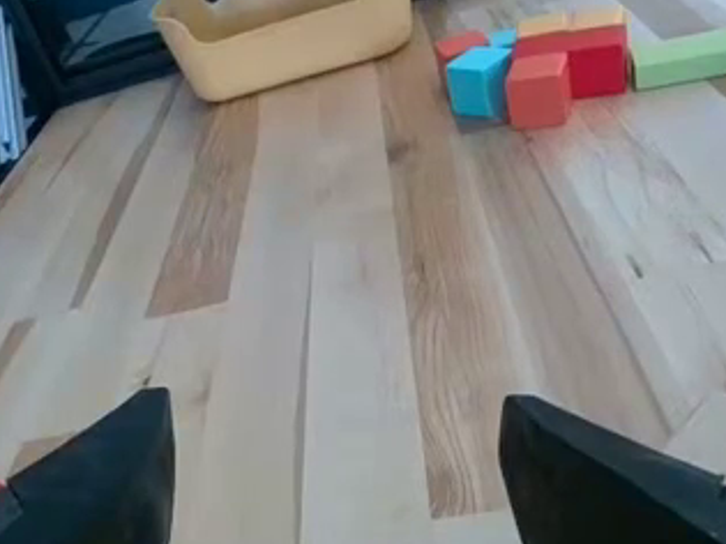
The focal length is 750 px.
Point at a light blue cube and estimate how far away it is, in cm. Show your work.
Pixel: (480, 70)
Edges: (475, 115), (478, 49)
Apparent span = √((478 − 475)² + (115 − 49)²) = 66 px
Actual span ≈ 4.0 cm
Distance = focal length × actual span ÷ apparent span = 750 × 4.0 ÷ 66 = 45.5 cm
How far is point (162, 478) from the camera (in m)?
0.095
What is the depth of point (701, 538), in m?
0.063
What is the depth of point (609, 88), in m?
0.421
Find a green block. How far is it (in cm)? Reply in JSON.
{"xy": [706, 56], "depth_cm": 40.0}
